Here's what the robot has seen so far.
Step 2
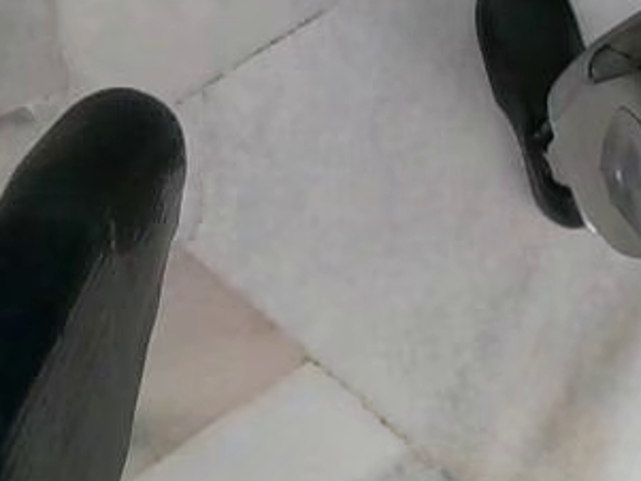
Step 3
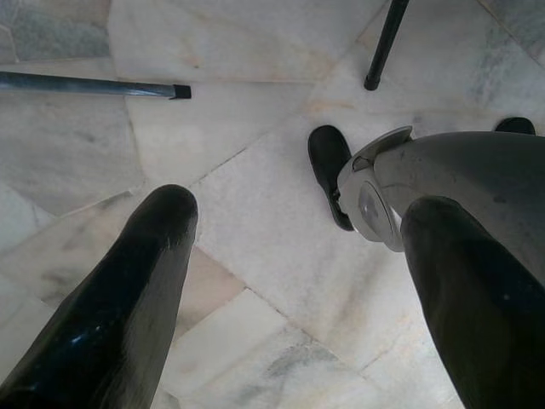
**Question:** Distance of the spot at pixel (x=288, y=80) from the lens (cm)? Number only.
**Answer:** 53.3

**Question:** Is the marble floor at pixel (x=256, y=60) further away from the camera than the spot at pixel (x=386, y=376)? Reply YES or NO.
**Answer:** NO

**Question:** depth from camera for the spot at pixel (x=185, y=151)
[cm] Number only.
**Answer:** 55.1

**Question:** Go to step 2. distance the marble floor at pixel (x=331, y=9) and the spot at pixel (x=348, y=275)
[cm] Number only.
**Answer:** 18.1

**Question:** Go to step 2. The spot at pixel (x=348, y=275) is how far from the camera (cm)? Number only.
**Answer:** 59.8

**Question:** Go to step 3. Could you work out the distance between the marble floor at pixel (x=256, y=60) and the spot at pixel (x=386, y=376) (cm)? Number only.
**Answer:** 59.0

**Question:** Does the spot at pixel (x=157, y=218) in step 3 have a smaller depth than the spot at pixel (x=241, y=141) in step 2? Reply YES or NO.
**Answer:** YES

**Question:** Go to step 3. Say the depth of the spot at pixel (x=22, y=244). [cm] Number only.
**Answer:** 55.8

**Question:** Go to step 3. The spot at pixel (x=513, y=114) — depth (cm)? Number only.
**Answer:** 53.2

